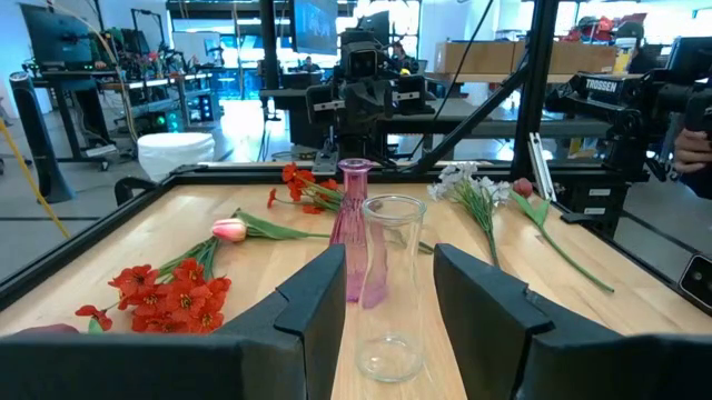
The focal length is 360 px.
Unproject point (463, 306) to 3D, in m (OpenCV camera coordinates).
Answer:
(0.026, 0.025, 0.088)

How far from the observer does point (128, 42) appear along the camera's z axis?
12.825 ft

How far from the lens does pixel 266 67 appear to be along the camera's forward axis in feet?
4.098

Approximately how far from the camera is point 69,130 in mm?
3700

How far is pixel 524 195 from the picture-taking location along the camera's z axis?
68.3cm

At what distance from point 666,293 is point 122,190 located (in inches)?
33.31

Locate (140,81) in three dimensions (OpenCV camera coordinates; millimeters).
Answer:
(-2422, -1350, 3956)

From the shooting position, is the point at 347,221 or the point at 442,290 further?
the point at 347,221

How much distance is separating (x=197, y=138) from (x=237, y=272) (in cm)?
228.4

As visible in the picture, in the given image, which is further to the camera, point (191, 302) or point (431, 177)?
point (431, 177)

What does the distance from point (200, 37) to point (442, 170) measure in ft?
14.772

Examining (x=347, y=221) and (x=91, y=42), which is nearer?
(x=347, y=221)

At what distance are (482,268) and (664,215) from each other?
356.3 cm

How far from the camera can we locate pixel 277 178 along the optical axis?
76.9 cm

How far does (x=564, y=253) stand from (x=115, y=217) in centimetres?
67.0

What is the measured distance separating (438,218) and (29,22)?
15.042ft

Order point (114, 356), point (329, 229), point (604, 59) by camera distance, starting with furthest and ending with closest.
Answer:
point (604, 59), point (329, 229), point (114, 356)

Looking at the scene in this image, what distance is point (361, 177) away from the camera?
34.8 cm

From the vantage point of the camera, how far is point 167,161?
230.0 cm

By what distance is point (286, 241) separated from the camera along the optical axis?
1.710 feet

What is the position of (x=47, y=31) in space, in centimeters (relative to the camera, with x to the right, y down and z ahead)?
(-300.7, -165.7, 343.9)

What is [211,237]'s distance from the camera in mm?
491

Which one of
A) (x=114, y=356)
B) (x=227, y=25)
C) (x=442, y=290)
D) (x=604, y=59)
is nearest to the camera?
(x=114, y=356)
